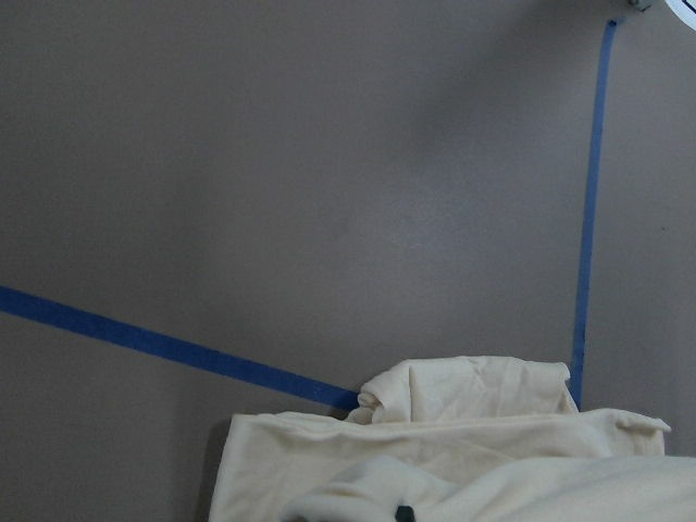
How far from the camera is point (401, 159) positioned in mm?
309

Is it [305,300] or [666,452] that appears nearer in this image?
[305,300]

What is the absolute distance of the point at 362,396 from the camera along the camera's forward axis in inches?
10.01

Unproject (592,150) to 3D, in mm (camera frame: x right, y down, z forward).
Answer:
(180, -84, 374)

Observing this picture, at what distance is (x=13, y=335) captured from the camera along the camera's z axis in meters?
0.214

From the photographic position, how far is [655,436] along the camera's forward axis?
1.086ft

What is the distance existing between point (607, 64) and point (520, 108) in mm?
109

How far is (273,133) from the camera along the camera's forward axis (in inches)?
11.02

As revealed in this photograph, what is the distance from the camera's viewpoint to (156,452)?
22.5 centimetres

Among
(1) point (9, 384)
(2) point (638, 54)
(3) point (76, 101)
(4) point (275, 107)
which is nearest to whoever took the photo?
(1) point (9, 384)

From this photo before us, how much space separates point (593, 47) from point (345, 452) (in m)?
0.363

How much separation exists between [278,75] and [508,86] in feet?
0.548

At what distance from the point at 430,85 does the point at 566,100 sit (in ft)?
0.386

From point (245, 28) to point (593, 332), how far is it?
0.289 m

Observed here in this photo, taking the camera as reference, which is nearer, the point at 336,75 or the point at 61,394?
the point at 61,394

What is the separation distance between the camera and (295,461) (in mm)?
236

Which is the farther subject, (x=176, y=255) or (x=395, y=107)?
(x=395, y=107)

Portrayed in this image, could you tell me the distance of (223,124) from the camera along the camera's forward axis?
0.885 feet

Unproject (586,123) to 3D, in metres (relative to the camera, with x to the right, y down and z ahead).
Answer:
(0.178, -0.105, 0.378)

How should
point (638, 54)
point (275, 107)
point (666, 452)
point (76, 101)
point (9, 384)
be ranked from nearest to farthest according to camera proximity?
point (9, 384) → point (76, 101) → point (275, 107) → point (666, 452) → point (638, 54)

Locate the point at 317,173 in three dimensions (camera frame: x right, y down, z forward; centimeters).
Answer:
(-1.8, -5.1, 28.5)

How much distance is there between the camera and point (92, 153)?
0.794 ft

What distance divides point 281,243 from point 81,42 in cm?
14.0
